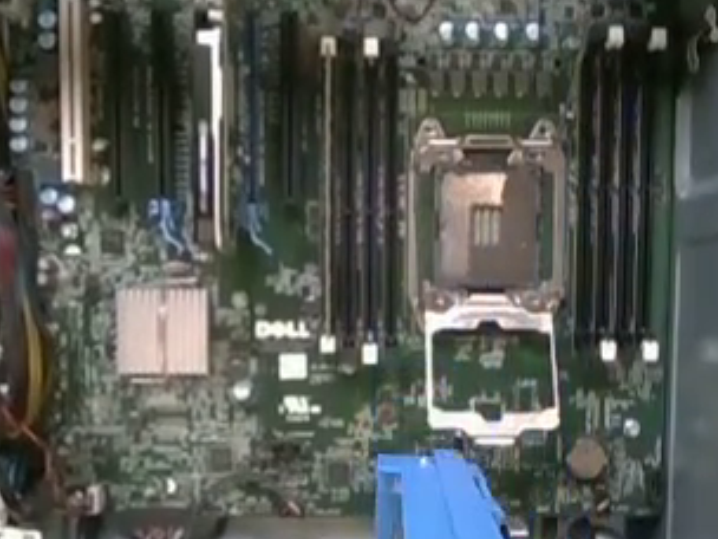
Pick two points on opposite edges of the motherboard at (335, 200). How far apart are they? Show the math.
Real size ~ 31.0 cm
Edges: (35, 198), (668, 204)
Size in pixels = sqrt((668 - 35)**2 + (204 - 198)**2) = 633 px
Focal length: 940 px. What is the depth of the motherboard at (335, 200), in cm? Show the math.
Depth = focal length * real size / size in pixels = 940 * 31.0 / 633 = 46.0 cm
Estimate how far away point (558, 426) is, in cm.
47.4
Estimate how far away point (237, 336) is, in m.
0.467
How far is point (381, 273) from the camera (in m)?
0.463
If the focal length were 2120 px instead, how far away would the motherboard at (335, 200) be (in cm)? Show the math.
Depth = focal length * real size / size in pixels = 2120 * 31.0 / 633 = 103.8 cm
